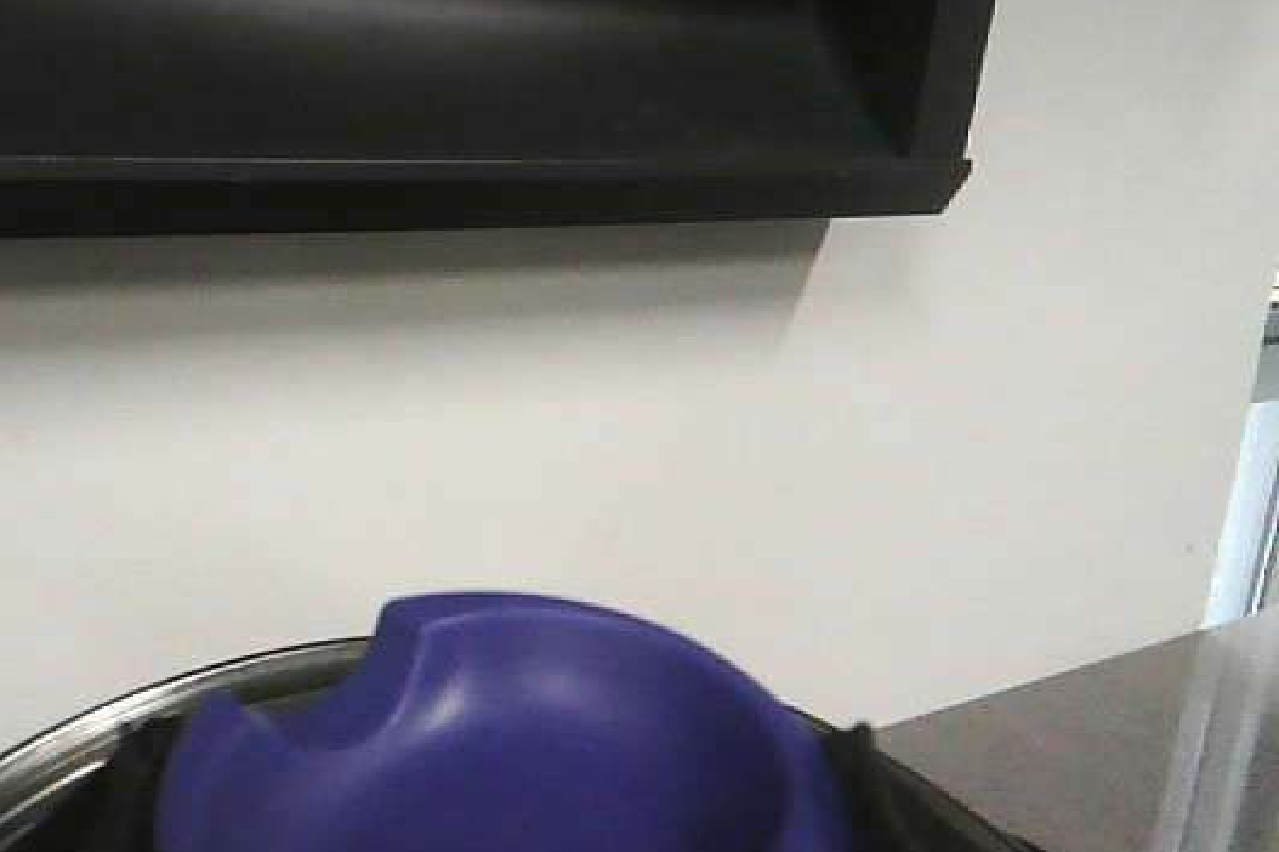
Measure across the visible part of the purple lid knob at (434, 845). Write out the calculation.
True size ≈ 5.3 cm
Edge pixels: (158, 845), (845, 845)
Size in the image = 845 − 158 = 687 px
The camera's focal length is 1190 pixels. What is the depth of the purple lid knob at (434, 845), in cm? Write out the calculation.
Depth = focal length × true size ÷ size in the image = 1190 × 5.3 ÷ 687 = 9.2 cm
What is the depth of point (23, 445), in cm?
41.1
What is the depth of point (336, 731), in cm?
10.7
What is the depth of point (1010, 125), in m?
0.597
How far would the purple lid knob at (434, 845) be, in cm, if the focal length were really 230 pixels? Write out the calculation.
Depth = focal length × true size ÷ size in the image = 230 × 5.3 ÷ 687 = 1.8 cm
